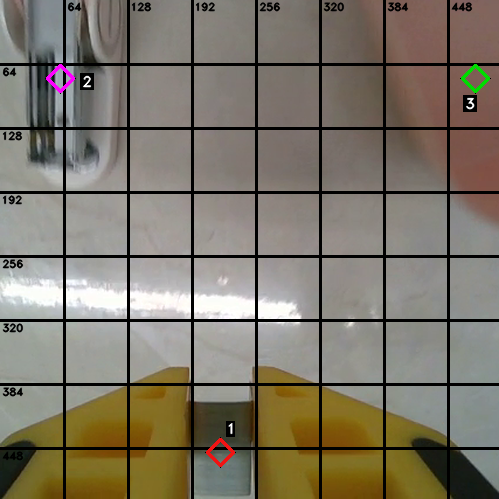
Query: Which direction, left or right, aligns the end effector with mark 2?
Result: left
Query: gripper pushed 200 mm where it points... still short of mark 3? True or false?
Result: false
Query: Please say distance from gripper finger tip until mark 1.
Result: 12 mm
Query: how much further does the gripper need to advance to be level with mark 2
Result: 67 mm
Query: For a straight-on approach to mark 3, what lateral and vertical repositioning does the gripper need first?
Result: 78 mm to the right and 50 mm up
